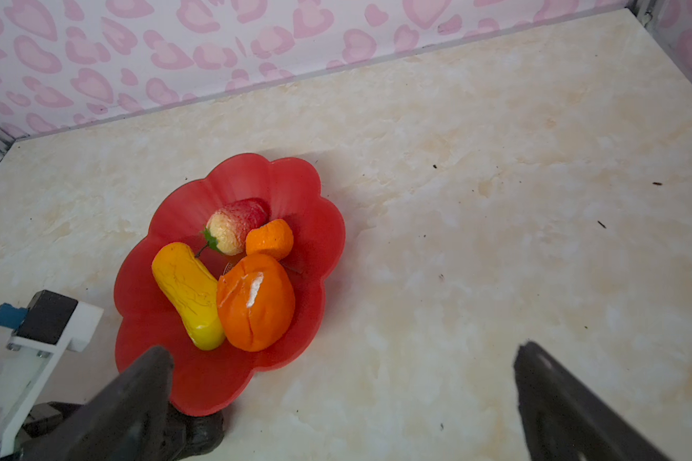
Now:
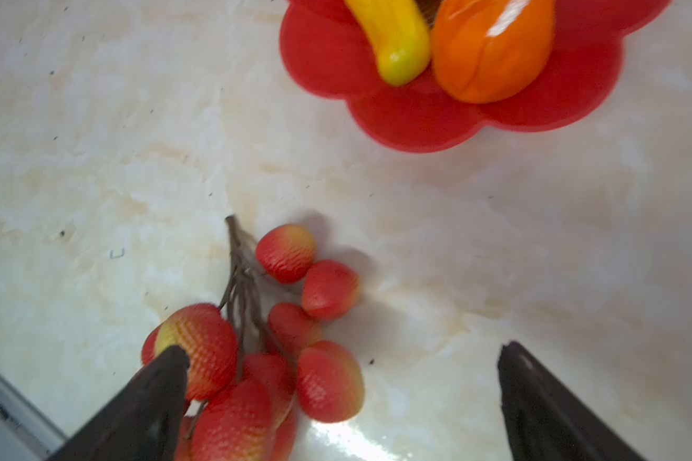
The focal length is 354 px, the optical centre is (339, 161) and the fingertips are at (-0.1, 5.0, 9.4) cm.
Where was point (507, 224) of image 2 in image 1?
[312, 430]
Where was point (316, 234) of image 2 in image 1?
out of view
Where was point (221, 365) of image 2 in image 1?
out of view
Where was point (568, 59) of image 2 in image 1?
[311, 294]
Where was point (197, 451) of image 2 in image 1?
out of view
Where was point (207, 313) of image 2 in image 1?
out of view
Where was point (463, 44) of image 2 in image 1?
[235, 317]
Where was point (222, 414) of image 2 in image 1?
out of view
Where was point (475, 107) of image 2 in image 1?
[261, 353]
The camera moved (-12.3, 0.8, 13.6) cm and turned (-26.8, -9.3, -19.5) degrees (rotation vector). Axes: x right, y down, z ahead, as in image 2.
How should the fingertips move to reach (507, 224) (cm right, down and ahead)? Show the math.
Match in image 1: (312, 430)
Lens distortion: small
Corrected for the turn = (312, 430) rotated by (26.8, 9.3, 19.5) degrees = (323, 217)
Disparity in x = 323 - 507 = -184 px
Pixels from centre = 323 - 339 = -16 px
Depth = (focal length × move right - pixels from centre × move ahead) / disparity = (354 × (-12.3) - (-16) × 13.6) / (-184) = (-4354.2 - (-217.6)) / (-184) = -4136.6 / (-184) = 22.5 cm
Right of the camera ≈ 10.6 cm
Down from the camera ≈ 3.7 cm
From the fingertips = (right, down, depth) - fingertips = (10.6, 3.7, 22.5) - (-0.1, 5.0, 9.4) = (10.7, -1.3, 13.1) cm
If I closed now, would that point be between the fingertips? no
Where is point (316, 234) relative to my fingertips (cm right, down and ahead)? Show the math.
Match in image 1: out of view, so can't triangulate
Depth by eye ≈ 26.1 cm
Right of the camera ≈ -1.7 cm
Down from the camera ≈ 5.0 cm
From the fingertips = (right, down, depth) - fingertips = (-1.7, 5.0, 26.1) - (-0.1, 5.0, 9.4) = (-1.6, 0.0, 16.7) cm
If I closed now, would that point be between the fingertips? no
